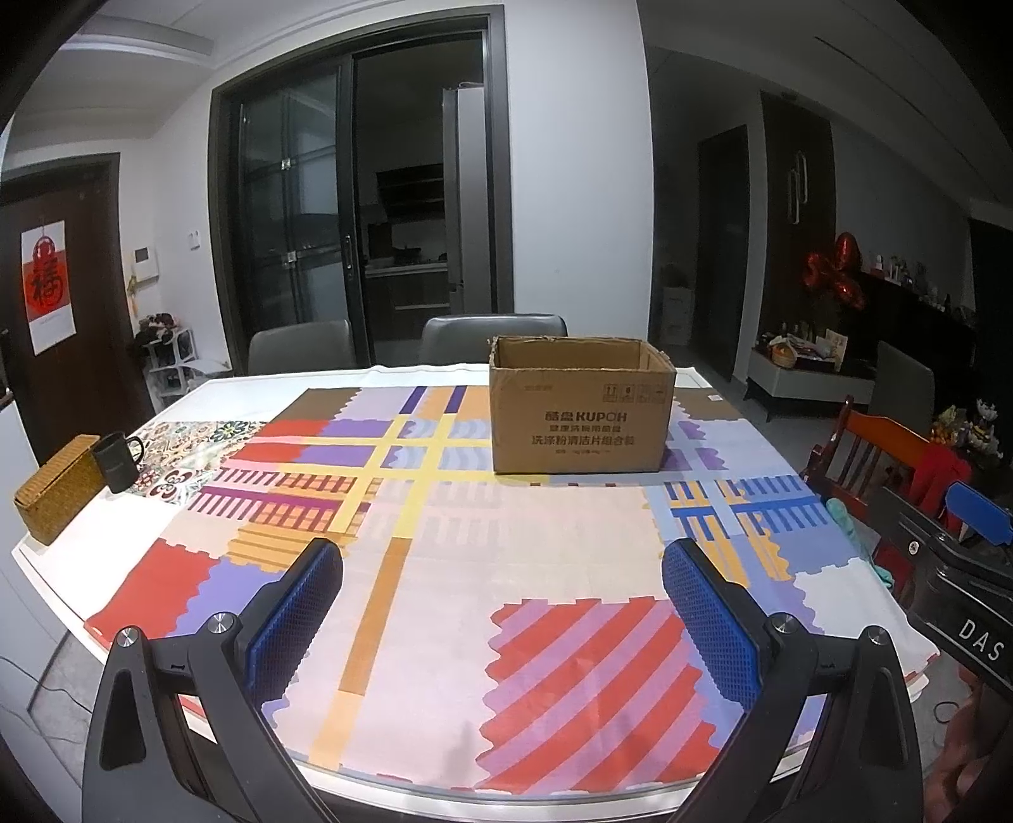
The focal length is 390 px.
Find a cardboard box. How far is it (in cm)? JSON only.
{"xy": [575, 404], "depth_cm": 46.7}
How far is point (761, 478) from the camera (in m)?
0.482
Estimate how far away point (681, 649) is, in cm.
27.6
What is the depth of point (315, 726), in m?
0.215
